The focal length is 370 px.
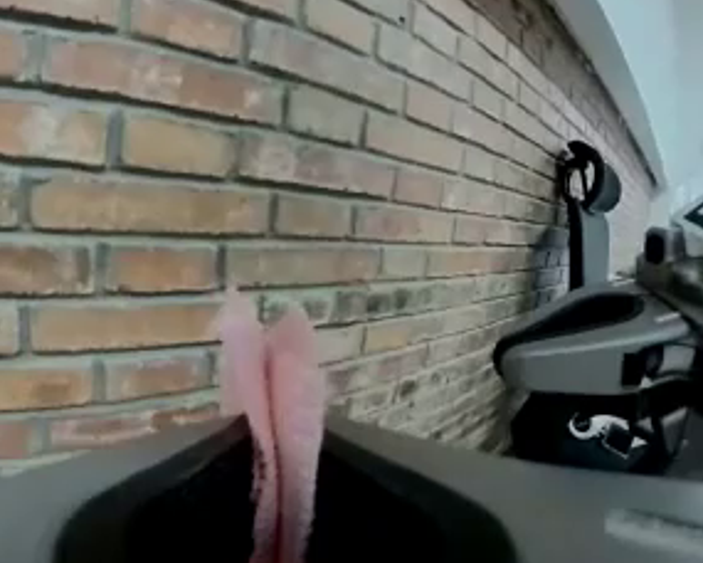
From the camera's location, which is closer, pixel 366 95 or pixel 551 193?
pixel 366 95

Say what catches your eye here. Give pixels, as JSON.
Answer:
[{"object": "cloth", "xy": [275, 477]}]

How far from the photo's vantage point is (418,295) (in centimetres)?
63.3

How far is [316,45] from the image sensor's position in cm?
36.9

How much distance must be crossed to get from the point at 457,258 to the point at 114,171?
58.0 cm

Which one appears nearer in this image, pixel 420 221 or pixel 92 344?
pixel 92 344

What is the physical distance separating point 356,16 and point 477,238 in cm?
46.5

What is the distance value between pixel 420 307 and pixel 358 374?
0.156 metres

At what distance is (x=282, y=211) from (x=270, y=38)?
18.7cm

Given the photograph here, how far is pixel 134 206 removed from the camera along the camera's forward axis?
0.288 m

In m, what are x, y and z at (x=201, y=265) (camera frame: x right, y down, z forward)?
(-0.150, -0.014, 0.352)

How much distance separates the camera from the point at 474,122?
0.621 m

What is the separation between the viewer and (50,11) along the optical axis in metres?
0.186

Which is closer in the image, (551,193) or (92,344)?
(92,344)

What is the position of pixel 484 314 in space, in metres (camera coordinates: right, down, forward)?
(0.297, 0.076, 0.847)

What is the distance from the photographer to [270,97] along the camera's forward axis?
350 mm

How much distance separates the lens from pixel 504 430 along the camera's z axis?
4.267 feet

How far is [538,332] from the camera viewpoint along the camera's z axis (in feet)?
0.737
